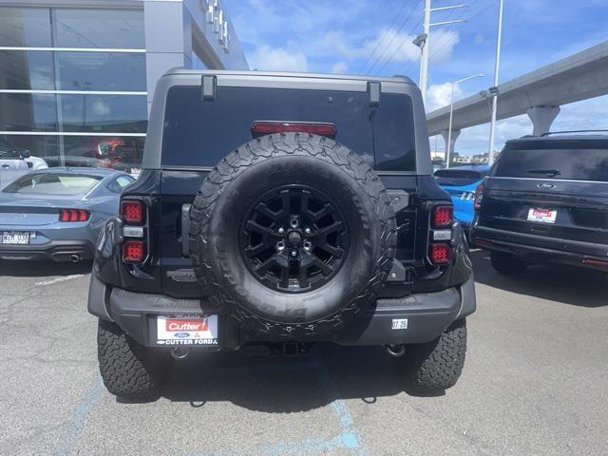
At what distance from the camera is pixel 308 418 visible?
288 cm

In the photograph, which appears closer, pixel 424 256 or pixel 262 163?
pixel 262 163

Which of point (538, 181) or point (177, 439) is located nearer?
point (177, 439)

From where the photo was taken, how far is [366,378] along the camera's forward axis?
3.42 meters

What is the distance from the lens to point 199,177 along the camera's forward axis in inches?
102

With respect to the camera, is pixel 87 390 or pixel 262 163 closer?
pixel 262 163

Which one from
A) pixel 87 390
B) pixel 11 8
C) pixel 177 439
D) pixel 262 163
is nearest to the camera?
pixel 262 163

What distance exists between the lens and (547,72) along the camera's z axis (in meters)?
31.6

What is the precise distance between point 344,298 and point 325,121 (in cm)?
115

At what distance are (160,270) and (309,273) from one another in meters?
0.85

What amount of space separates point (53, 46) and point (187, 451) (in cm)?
1682

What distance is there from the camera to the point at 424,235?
266 centimetres

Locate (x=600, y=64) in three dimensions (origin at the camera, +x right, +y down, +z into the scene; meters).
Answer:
(17.48, -9.65, 26.80)

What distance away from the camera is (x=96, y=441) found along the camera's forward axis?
260 cm

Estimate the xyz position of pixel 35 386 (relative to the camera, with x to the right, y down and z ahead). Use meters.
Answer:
(-1.88, 1.11, 3.19)

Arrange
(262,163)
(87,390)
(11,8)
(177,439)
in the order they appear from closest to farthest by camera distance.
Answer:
(262,163) < (177,439) < (87,390) < (11,8)

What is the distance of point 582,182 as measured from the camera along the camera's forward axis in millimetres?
5078

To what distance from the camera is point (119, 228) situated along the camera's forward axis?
99.6 inches

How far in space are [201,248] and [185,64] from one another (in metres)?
13.9

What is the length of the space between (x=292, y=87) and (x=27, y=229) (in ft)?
14.8

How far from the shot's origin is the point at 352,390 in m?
3.23

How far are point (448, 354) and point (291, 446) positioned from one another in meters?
1.21

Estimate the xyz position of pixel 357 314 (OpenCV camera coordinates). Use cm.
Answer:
(28, 46, 239)
